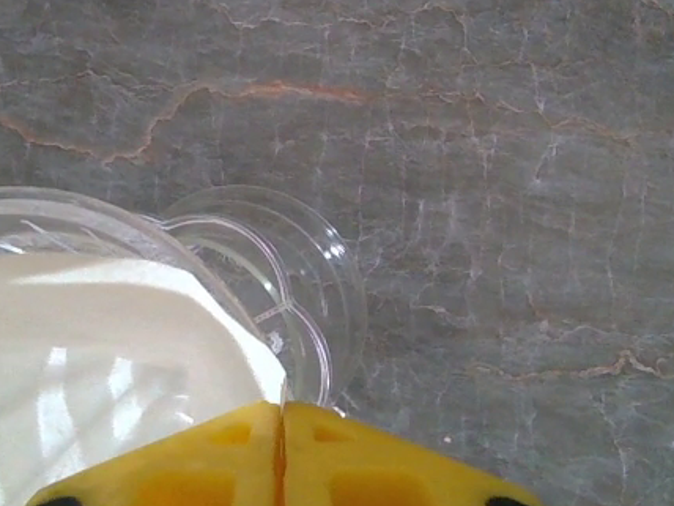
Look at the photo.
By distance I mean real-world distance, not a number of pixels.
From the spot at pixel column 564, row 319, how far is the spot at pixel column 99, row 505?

around 23.7 centimeters

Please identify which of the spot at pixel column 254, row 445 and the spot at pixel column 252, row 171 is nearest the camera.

the spot at pixel column 254, row 445

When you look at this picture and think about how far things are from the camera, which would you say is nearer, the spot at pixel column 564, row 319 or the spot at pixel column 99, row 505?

the spot at pixel column 99, row 505

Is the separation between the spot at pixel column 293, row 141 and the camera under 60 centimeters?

yes

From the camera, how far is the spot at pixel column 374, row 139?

around 26.7 centimeters

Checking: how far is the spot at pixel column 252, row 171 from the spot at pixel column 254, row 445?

around 20.7 centimeters

